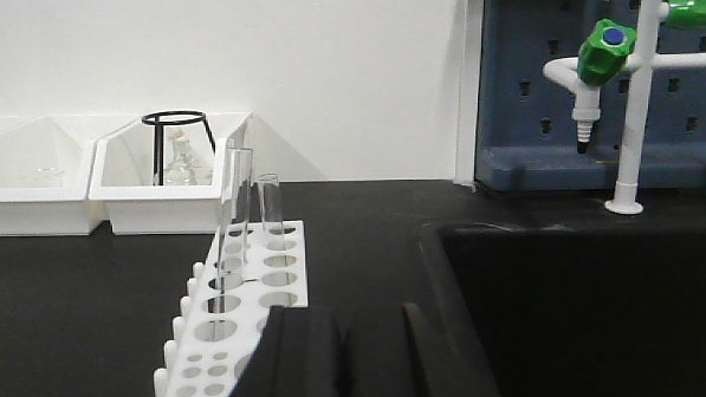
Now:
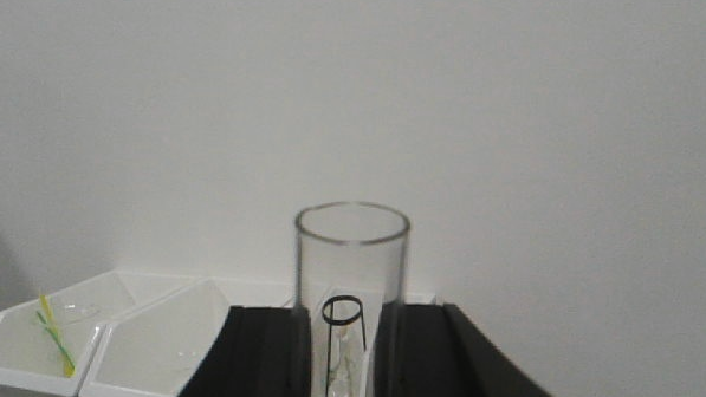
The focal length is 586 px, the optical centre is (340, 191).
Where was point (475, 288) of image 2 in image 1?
[282, 104]
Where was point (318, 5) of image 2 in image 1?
out of view
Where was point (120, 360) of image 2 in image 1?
out of view
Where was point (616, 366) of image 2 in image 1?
[379, 150]
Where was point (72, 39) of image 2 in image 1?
out of view
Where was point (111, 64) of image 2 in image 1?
out of view
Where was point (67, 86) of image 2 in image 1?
out of view
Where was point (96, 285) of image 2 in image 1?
out of view
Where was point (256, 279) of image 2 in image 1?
[92, 113]
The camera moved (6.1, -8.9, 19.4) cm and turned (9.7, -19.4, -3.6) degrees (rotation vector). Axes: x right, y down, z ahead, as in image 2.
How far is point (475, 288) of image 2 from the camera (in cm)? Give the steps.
Same point in image 1: (282, 104)
Lens distortion: small
Without the rotation = (282, 104) rotated by (-9.7, 19.4, 3.6) degrees = (486, 207)
Disparity in y = 207 - 288 = -81 px
Pixels from centre = 207 - 191 = 16 px
Depth = (focal length × move down - pixels from centre × move ahead) / disparity = (586 × (-8.9) - 16 × 19.4) / (-81) = (-5215.4 - 310.4) / (-81) = -5525.8 / (-81) = 68.2 cm
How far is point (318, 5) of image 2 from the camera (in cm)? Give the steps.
Same point in image 1: out of view, so can't triangulate
Estimated depth ≈ 69.5 cm
